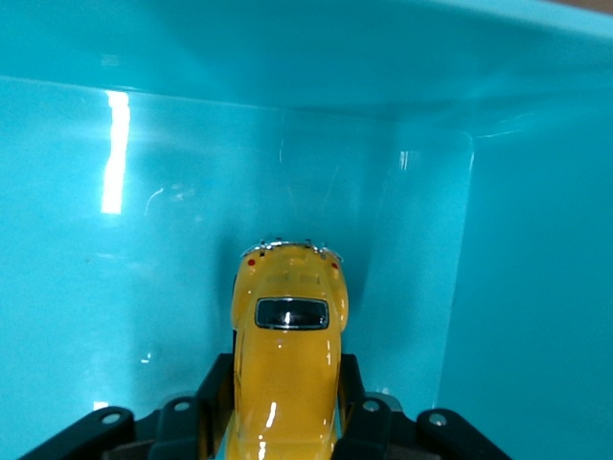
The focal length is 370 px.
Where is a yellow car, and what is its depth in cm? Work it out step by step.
Position in the image: (290, 302)
Edge pixels: (235, 349), (340, 353)
Span in the image = sqrt((340 - 235)^2 + (353 - 349)^2) = 105 px
Actual span ≈ 3.8 cm
Distance = focal length * actual span / span in the image = 370 * 3.8 / 105 = 13.4 cm
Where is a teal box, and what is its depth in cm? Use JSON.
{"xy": [428, 138], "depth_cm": 17.6}
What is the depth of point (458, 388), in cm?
19.1
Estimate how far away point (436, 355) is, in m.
0.199
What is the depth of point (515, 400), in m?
0.160
